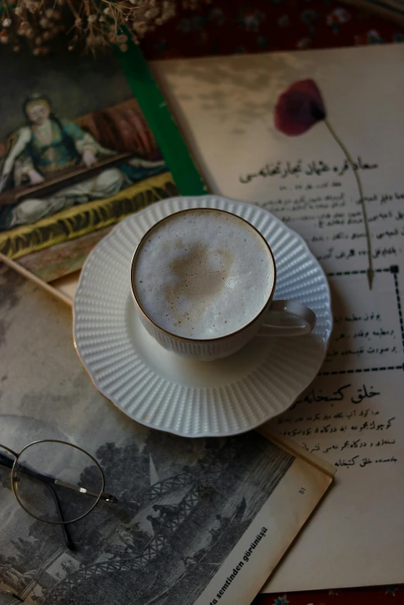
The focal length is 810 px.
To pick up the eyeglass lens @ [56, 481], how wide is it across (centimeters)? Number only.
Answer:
5.0
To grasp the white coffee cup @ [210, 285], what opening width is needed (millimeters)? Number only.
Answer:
82
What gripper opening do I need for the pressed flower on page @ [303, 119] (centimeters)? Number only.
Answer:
2.9
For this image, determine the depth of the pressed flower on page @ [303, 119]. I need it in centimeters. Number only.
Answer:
54.8
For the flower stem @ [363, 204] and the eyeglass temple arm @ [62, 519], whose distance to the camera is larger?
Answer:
flower stem
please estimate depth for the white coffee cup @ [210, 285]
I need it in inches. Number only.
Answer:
17.4
